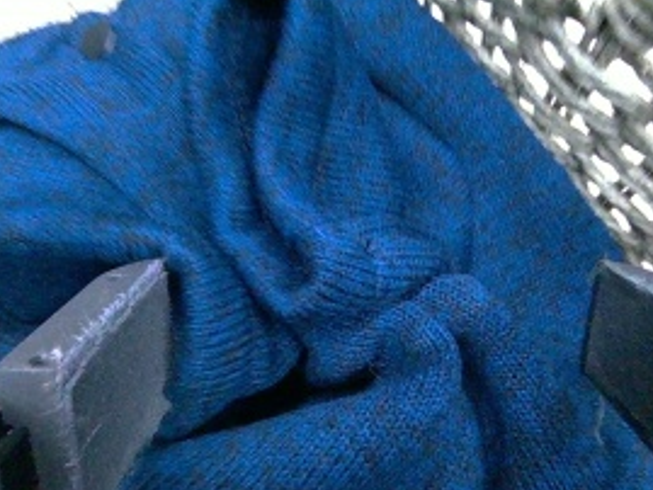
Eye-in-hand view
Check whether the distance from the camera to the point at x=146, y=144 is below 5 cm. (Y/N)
N
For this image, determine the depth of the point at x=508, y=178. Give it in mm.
132 mm
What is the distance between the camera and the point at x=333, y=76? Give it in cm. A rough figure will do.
11 cm
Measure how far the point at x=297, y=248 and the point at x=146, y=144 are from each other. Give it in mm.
47 mm
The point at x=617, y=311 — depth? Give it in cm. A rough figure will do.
9 cm
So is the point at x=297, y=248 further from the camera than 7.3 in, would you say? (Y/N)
N
